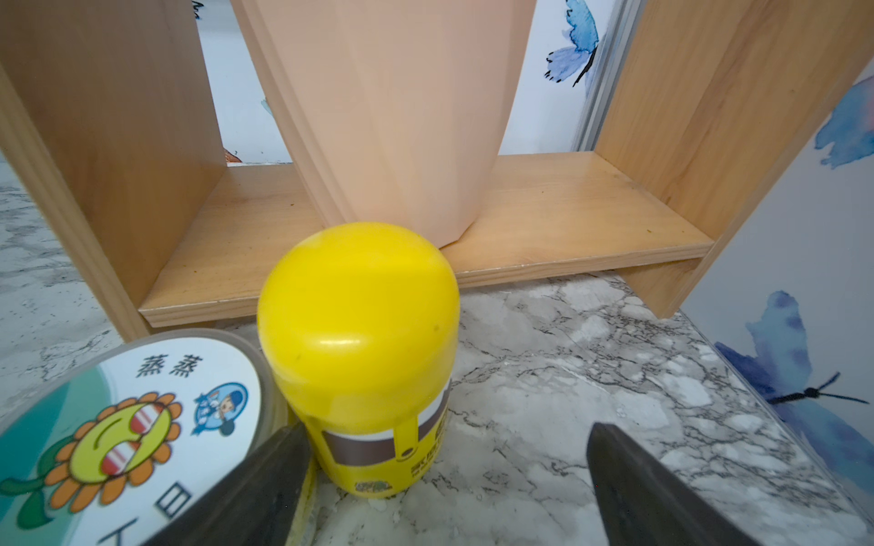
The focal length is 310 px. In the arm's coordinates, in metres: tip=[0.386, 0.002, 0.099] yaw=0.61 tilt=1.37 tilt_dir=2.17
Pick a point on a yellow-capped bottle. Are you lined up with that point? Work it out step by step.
Yellow-capped bottle: pixel (359, 296)
Spot straight below the gripper: (429, 534)
Gap right in the image ≈ -0.028 m
Gap up in the image ≈ 0.028 m
Image right, in the arm's axes = (cos(yaw), sin(yaw)) = (cos(0.61), sin(0.61)) = (0.820, 0.573)
Image up, in the arm's axes = (-sin(yaw), cos(yaw)) = (-0.573, 0.820)
Move = gap right × image right + gap up × image up = -0.028 × (0.820, 0.573) + 0.028 × (-0.573, 0.820) = (-0.039, 0.007) m
New position = tip + move = (0.386, 0.002) + (-0.039, 0.007) = (0.347, 0.009) m
Distance to move = √((-0.039)² + 0.007²) = 0.040 m
Lined up (within 0.02 m)? 0.040 ≥ 0.02, so no
